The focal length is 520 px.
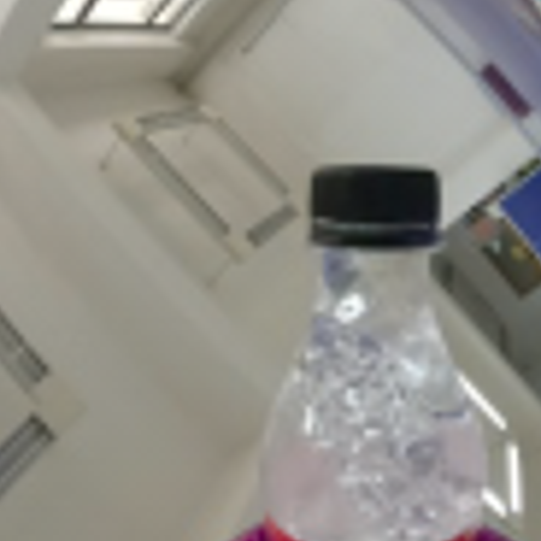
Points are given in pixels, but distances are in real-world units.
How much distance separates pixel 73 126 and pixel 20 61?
1305 millimetres

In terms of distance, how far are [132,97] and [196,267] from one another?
8.417 feet

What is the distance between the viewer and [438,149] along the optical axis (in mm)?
5990

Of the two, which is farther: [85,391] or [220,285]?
[220,285]

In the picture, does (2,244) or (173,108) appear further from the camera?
(173,108)

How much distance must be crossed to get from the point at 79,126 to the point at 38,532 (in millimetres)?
3745

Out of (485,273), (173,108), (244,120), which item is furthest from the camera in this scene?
(485,273)

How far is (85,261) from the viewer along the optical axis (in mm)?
3426

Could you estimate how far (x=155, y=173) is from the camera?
14.280 ft

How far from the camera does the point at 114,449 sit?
3.033 meters

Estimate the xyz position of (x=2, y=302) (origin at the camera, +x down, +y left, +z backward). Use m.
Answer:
(0.169, 1.811, -3.090)

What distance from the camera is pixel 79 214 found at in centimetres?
330.4

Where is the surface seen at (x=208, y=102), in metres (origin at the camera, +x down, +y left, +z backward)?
(-2.321, 0.923, -6.876)

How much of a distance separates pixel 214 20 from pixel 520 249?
20.078 ft

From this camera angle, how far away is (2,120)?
3.278 meters

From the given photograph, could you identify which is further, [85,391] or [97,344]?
[97,344]

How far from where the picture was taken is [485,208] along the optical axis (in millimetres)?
6351

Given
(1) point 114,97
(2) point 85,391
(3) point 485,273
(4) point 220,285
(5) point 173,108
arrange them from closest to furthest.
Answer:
(2) point 85,391
(4) point 220,285
(1) point 114,97
(5) point 173,108
(3) point 485,273

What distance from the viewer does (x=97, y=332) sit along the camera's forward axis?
3.473 m

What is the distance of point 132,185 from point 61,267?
1.471 m

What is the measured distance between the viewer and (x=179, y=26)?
5823mm

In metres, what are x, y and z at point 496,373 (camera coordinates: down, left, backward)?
(1.451, -3.198, -6.728)

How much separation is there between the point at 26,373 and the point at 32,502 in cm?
77.7
